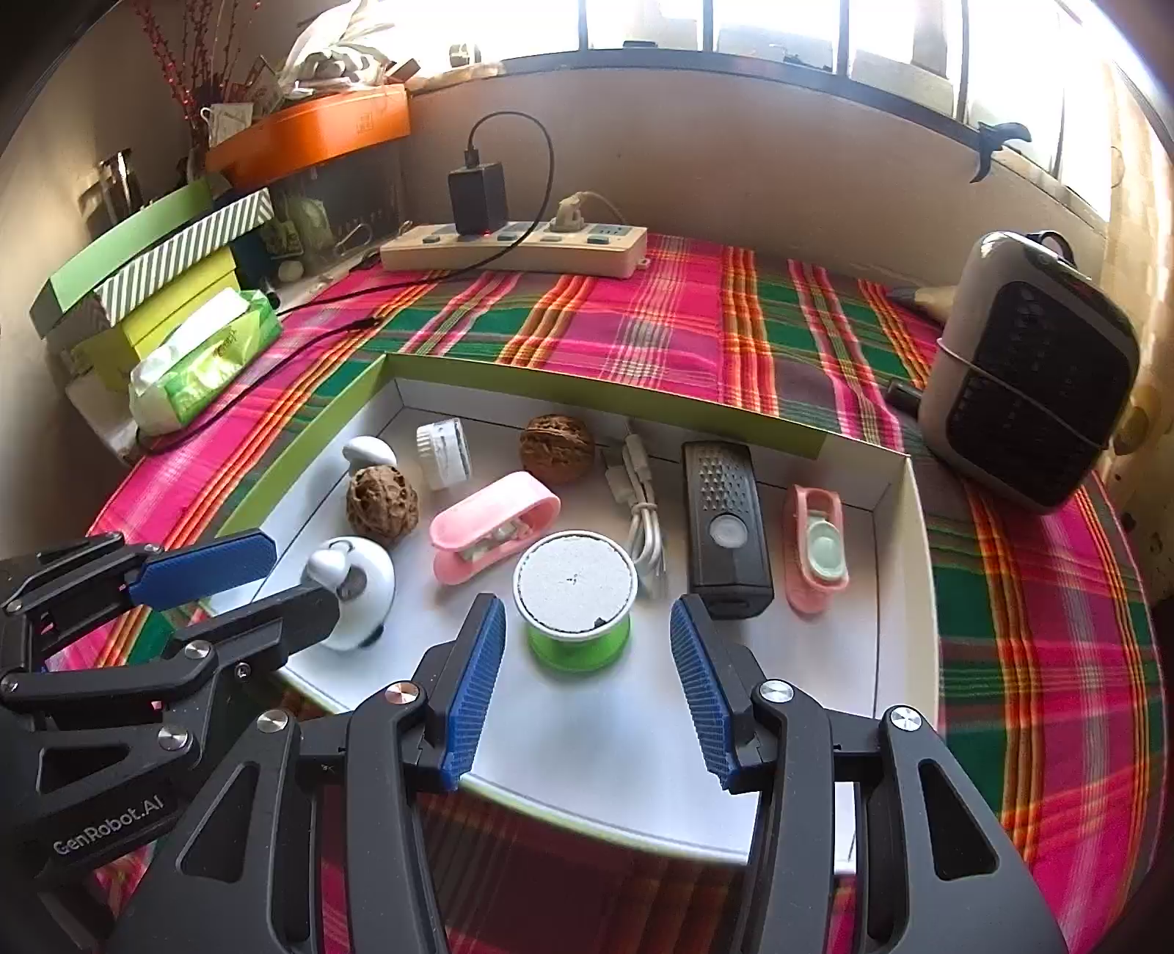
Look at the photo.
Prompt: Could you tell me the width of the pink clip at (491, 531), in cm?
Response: 2.5 centimeters.

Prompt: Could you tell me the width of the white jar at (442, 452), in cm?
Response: 1.9 centimeters.

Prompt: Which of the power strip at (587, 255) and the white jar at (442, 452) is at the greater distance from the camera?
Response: The power strip.

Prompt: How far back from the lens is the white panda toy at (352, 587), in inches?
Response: 5.2 inches.

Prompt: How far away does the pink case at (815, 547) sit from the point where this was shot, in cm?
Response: 13.5 centimeters.

